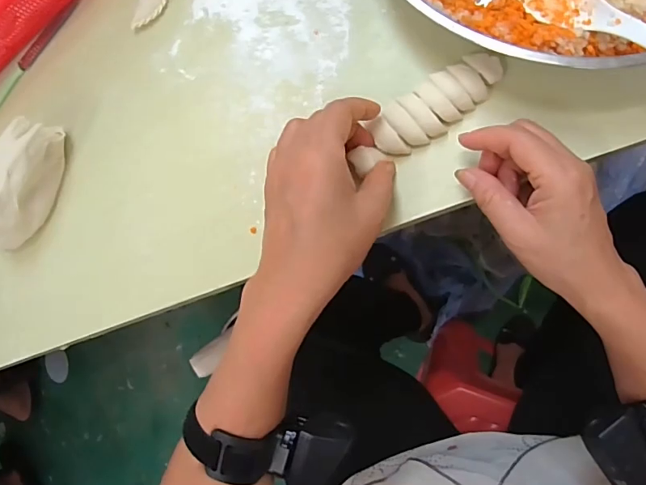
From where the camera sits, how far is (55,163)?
1.283ft

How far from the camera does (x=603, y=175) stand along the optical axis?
75.7 cm

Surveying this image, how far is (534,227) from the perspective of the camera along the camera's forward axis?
0.256 meters

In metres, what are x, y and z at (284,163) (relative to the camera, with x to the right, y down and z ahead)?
(-0.022, -0.044, 0.278)

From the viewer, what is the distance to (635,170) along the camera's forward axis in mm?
800

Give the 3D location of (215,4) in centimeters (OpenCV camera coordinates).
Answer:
(-9.4, -20.0, 38.2)

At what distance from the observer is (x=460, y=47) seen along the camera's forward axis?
31.5 cm

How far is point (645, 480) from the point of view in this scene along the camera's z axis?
0.813 feet

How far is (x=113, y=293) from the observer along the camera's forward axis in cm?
37.0

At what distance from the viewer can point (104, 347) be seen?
1204mm

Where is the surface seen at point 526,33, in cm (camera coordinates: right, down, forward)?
(12.8, -13.5, 27.9)

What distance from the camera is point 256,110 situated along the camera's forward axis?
13.96 inches
